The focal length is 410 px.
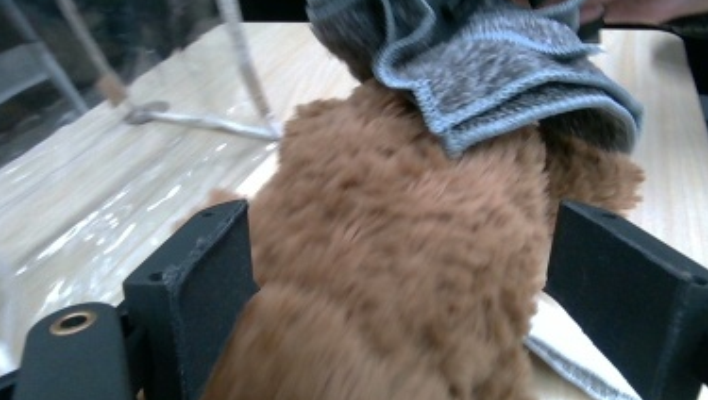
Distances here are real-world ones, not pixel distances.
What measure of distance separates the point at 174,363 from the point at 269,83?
1.392ft

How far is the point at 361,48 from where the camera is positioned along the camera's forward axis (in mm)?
198

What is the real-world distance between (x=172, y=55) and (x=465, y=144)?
0.296 metres

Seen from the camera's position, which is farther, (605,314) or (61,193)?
(61,193)

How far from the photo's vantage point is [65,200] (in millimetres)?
355

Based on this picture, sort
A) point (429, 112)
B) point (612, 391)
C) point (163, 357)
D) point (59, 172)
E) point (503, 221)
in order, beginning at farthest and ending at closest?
1. point (59, 172)
2. point (612, 391)
3. point (429, 112)
4. point (503, 221)
5. point (163, 357)

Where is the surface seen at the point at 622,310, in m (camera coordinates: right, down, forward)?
(0.045, 0.018, 0.067)

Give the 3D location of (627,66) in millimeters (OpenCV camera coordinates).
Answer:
(257, -125, 374)

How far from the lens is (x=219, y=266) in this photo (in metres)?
0.081

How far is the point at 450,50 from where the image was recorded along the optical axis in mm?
179

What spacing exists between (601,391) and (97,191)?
390 millimetres

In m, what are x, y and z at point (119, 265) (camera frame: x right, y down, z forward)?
(-0.163, 0.046, 0.290)

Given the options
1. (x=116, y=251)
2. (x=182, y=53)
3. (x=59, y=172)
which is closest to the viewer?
(x=116, y=251)

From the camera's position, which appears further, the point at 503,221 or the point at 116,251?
the point at 116,251

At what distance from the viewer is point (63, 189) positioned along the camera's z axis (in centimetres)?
36.8

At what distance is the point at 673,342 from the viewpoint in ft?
0.188

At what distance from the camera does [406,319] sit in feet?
0.350

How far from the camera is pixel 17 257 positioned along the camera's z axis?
0.313m

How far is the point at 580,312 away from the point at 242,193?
0.283 meters

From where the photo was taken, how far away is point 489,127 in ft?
0.477

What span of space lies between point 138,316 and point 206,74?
0.316 m

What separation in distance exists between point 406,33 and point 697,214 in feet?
0.704
